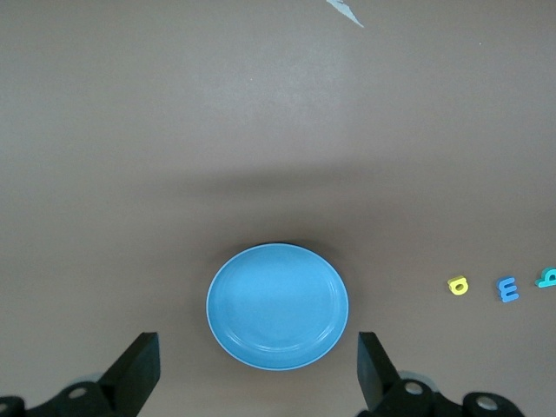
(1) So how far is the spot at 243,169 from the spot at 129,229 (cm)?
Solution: 18.0 centimetres
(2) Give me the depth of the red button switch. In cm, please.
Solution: I don't see the red button switch anywhere in the frame.
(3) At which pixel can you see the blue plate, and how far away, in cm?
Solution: 278,306, 48.7 centimetres
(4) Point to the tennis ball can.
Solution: This image doesn't seem to have a tennis ball can in it.
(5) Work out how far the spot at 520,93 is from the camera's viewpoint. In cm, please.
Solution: 42.2 centimetres
